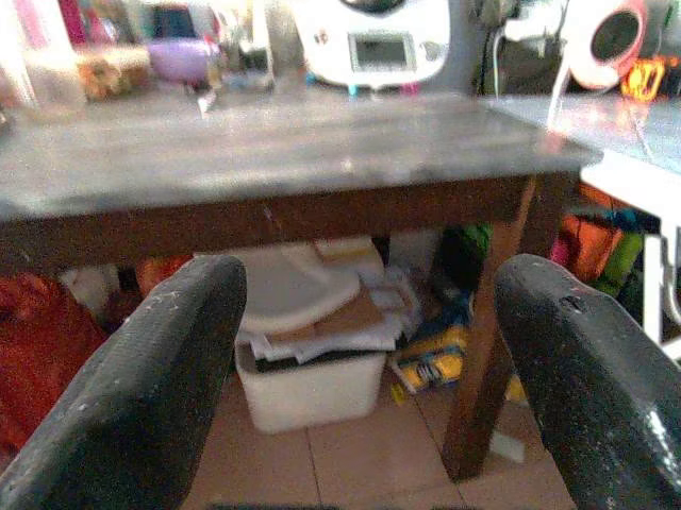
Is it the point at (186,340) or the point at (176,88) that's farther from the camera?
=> The point at (176,88).
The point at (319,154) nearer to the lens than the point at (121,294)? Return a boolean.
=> True
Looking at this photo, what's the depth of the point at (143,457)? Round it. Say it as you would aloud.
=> Six centimetres.
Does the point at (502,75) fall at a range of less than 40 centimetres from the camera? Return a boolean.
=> False
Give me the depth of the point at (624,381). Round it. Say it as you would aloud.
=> Six centimetres.
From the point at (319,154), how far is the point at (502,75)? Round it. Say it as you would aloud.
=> Sixty-seven centimetres.
